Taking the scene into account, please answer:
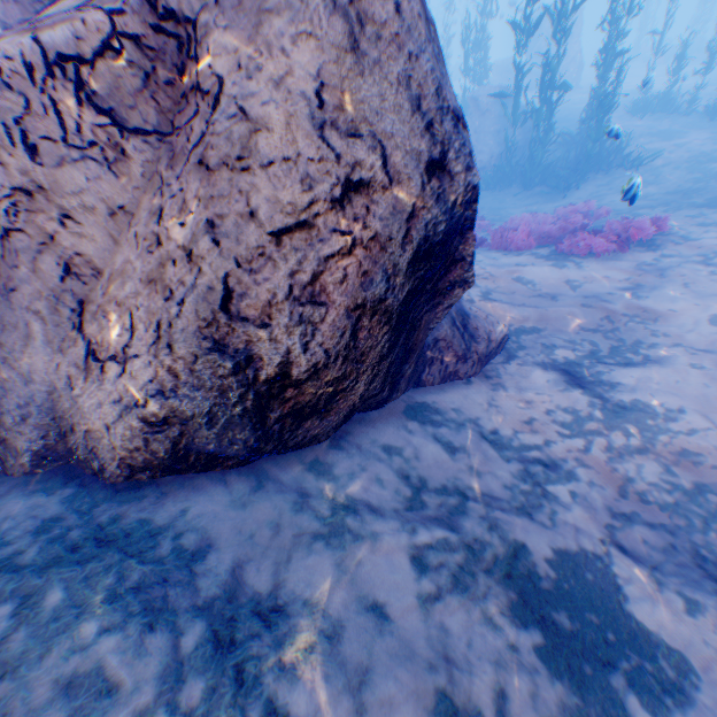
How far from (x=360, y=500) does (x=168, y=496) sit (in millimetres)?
1406

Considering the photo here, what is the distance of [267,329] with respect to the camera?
2.26 metres

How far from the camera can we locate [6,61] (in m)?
2.20

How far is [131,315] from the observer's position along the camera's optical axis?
2.38 metres

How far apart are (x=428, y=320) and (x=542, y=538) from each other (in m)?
2.12

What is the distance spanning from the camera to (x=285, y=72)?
2.11 meters

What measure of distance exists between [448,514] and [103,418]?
264 cm

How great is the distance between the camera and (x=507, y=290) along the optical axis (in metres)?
6.85

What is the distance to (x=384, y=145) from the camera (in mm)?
2250

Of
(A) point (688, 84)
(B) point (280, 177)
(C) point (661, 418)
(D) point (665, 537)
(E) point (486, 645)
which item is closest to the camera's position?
(B) point (280, 177)

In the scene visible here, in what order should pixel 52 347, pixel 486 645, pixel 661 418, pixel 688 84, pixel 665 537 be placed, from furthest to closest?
pixel 688 84
pixel 661 418
pixel 665 537
pixel 52 347
pixel 486 645

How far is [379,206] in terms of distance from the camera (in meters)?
2.29

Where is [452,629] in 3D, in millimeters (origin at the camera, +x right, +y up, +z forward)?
(600, -1731, 2329)

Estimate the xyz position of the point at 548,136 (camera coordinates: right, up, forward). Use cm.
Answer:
(691, 807, 1336)

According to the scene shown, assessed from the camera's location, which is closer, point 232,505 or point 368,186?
point 368,186

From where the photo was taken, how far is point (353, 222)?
2.29 meters

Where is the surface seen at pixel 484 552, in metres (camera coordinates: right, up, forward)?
(0.98, -1.50, 2.82)

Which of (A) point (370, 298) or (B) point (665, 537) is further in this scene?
(B) point (665, 537)

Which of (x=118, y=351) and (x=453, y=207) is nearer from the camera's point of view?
(x=118, y=351)

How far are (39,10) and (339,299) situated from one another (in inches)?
189

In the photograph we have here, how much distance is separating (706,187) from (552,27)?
22.3 feet

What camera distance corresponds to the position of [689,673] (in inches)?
99.2

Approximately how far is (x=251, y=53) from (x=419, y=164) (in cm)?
116
